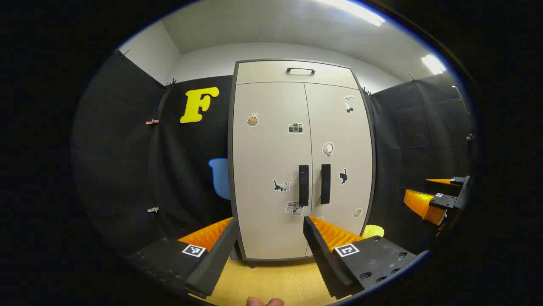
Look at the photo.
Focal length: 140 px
Query: Estimate the distance between the camera and point <288, 148>. In inches, please. Return JSON.
Result: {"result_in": 17}
Query: Estimate the distance between the camera and point <354, 179>. In inches, please. Return JSON.
Result: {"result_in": 17}
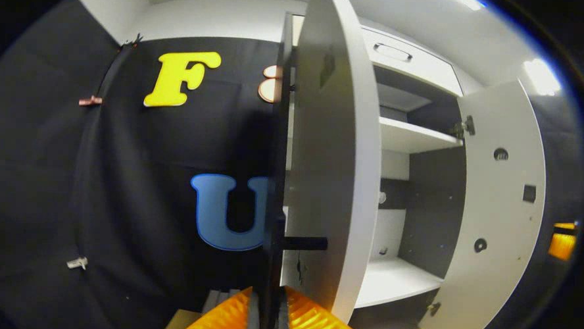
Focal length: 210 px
Query: Estimate the distance between the camera and point <153, 200>. In inches, please. Return JSON.
Result: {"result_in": 11}
Query: Estimate the distance between the camera and point <170, 224>. In inches, please. Return JSON.
Result: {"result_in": 11}
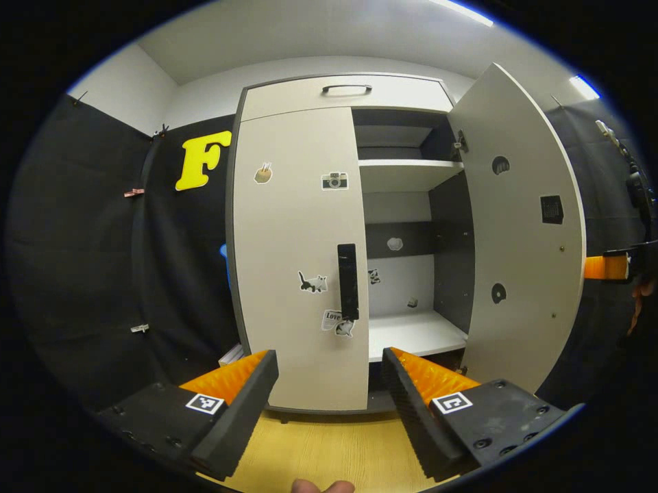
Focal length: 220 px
Query: Estimate the distance between the camera and point <443, 120>. In inches, please. Return JSON.
Result: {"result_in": 16}
Query: Estimate the distance between the camera and point <182, 253>. In inches, please. Return JSON.
Result: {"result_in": 32}
